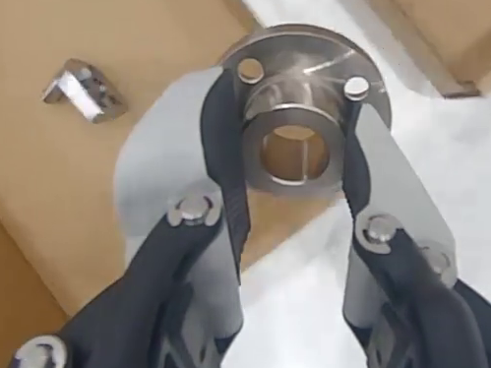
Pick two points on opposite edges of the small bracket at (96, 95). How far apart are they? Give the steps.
Real size ≈ 4.3 cm
Edges: (54, 77), (124, 108)
Apparent size = √((124 − 54)² + (108 − 77)²) = 77 px
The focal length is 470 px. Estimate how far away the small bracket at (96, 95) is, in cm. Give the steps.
Depth = focal length × real size / apparent size = 470 × 4.3 / 77 = 26.2 cm
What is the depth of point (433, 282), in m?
0.082
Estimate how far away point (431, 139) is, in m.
0.281
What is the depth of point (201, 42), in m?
0.280
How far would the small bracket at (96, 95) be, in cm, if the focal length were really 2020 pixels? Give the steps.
Depth = focal length × real size / apparent size = 2020 × 4.3 / 77 = 112.8 cm
